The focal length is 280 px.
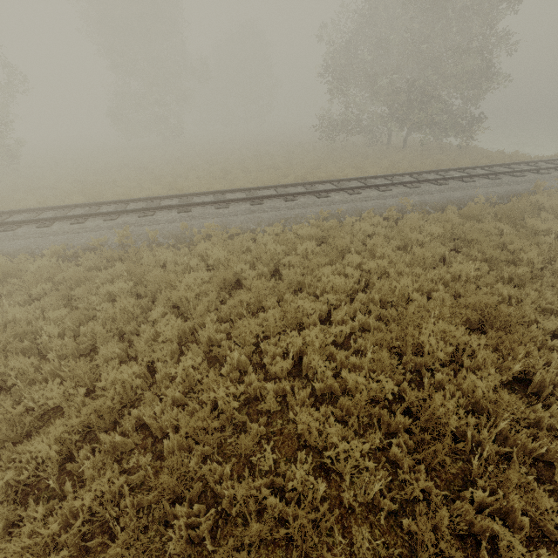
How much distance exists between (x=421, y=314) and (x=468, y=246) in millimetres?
4165

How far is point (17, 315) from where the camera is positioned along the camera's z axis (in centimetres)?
598

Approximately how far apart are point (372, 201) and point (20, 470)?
11.8 metres

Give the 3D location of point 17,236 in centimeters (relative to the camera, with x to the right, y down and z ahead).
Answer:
(-869, -141, 929)

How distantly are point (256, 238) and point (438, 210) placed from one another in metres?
7.24

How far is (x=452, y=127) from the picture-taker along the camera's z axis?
20203mm

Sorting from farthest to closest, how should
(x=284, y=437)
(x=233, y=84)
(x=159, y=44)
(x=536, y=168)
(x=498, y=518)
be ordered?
(x=233, y=84), (x=159, y=44), (x=536, y=168), (x=284, y=437), (x=498, y=518)

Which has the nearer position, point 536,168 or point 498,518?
point 498,518

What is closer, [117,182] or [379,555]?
[379,555]

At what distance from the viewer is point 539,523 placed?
2863mm

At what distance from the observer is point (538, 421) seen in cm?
383

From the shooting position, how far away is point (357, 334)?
5.45 m

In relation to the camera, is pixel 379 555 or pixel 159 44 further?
pixel 159 44

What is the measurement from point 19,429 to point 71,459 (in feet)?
2.98

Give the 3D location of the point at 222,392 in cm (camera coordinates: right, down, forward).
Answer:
(-77, 156, 384)

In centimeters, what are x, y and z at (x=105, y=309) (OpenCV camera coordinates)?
(-392, 70, 632)

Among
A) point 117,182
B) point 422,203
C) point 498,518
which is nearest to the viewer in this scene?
point 498,518

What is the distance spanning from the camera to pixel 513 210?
930 centimetres

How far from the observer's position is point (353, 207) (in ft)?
35.3

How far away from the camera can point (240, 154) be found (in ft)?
78.0

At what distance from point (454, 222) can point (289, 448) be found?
8826mm

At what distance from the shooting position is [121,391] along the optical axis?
4262mm
